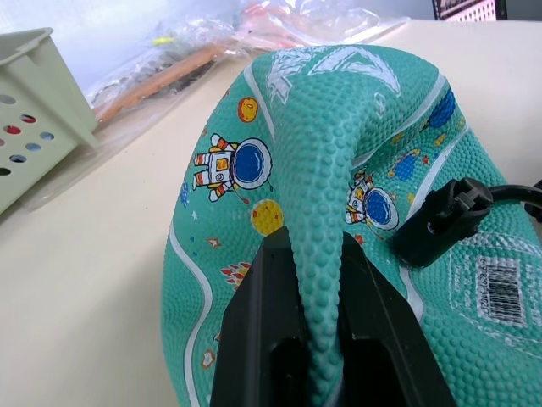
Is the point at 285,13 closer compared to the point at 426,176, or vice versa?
the point at 426,176

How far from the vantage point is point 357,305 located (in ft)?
0.200

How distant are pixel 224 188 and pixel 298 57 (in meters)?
0.051

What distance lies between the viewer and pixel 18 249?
0.286 metres

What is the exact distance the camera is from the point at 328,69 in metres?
0.081

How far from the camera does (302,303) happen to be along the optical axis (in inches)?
2.39

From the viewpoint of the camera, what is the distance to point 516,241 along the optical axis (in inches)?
5.05

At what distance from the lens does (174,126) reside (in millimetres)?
405

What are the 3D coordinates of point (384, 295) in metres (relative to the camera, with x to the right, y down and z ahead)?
(0.022, 0.018, 0.065)

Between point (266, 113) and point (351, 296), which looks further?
point (266, 113)

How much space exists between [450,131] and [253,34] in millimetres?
449

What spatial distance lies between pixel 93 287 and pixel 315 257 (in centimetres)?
23.4

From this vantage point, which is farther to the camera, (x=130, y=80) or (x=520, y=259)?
(x=130, y=80)

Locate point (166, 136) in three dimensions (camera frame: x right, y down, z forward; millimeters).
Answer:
(-122, -75, 391)

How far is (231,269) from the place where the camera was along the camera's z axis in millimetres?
121

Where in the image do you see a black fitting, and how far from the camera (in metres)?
(439, 220), 0.113 metres

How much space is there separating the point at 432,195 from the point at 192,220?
0.289 ft

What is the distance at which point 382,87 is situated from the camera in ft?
0.273
